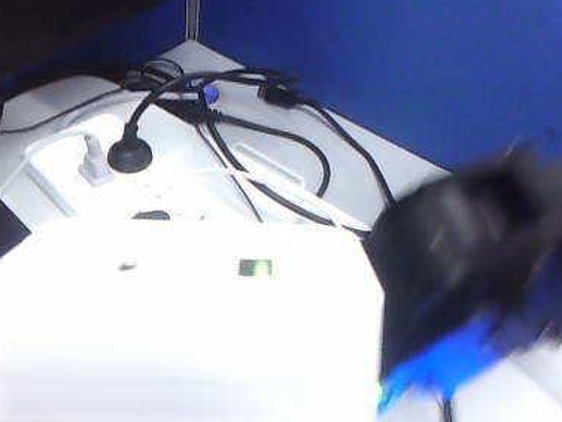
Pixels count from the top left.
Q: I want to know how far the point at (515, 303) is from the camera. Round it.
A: About 25cm.
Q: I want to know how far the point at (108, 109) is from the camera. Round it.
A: About 66cm.
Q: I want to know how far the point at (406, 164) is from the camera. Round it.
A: About 76cm.
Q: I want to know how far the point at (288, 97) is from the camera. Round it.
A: About 80cm.
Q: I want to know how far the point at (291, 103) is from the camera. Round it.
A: About 80cm.
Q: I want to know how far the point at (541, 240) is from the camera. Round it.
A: About 25cm.
